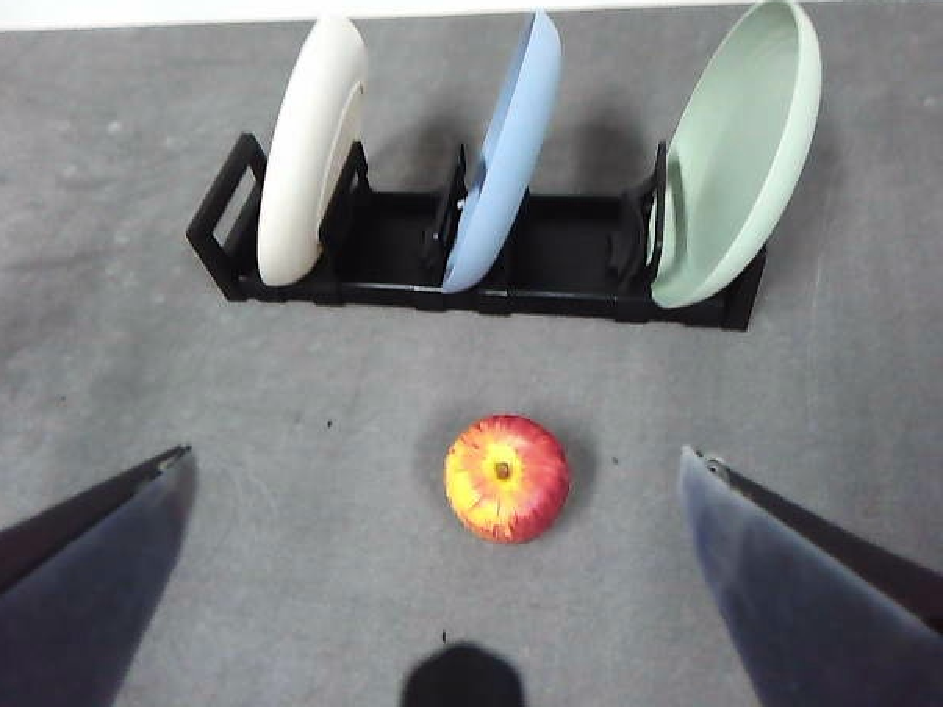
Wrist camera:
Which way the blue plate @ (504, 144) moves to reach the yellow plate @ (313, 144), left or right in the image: left.
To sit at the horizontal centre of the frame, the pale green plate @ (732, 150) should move left.
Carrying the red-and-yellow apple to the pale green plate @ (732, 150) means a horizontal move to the right in the frame.
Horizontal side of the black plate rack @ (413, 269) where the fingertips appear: right
